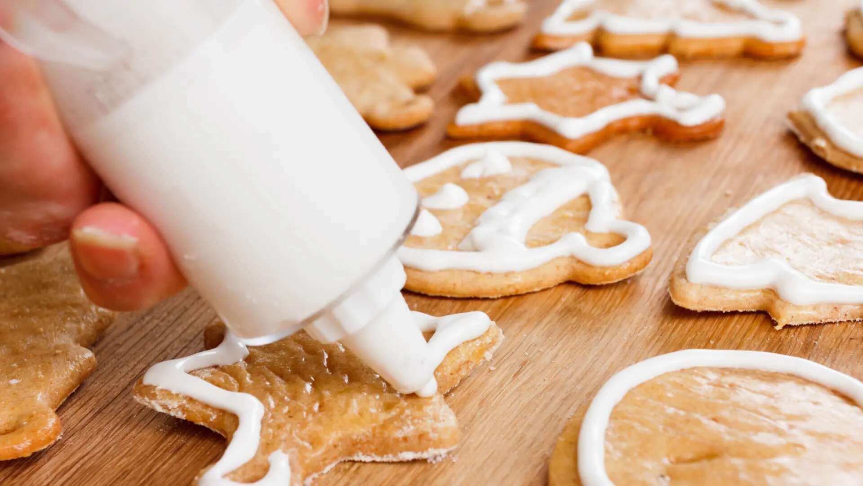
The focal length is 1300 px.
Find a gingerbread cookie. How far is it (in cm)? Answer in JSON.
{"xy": [311, 403], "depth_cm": 25.4}
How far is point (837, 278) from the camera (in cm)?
27.1
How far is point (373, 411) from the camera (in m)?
0.25
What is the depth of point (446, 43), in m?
0.38
